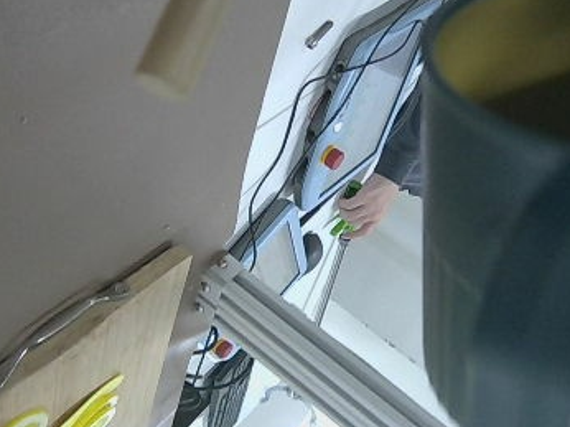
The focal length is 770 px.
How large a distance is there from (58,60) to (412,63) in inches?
31.64

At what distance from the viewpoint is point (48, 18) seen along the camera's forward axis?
322 mm

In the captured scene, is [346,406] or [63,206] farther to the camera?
[346,406]

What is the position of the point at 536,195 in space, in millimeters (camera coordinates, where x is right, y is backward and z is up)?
(40, -121, 3)

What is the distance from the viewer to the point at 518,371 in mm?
120

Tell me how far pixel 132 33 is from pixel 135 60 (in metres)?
0.018

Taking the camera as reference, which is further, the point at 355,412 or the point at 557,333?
the point at 355,412

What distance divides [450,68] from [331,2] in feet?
2.245

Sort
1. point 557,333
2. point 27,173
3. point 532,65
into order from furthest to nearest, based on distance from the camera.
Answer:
point 27,173 → point 532,65 → point 557,333

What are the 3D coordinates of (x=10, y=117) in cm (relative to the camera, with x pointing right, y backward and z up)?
(-12.1, -34.1, 4.2)

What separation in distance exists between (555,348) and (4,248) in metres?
0.340

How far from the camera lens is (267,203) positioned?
3.366 feet

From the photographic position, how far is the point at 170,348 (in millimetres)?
712

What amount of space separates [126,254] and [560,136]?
0.404m

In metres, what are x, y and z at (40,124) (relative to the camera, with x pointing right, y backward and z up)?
(-0.115, -0.362, 0.042)

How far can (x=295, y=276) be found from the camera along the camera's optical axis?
1282mm

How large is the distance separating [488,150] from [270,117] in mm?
749

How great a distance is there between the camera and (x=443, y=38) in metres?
0.150

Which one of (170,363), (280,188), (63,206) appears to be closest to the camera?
(63,206)

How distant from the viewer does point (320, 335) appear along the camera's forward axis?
642mm

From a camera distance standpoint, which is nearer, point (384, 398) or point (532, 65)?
point (532, 65)

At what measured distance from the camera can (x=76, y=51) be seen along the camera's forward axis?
350 millimetres

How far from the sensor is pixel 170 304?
1.995ft
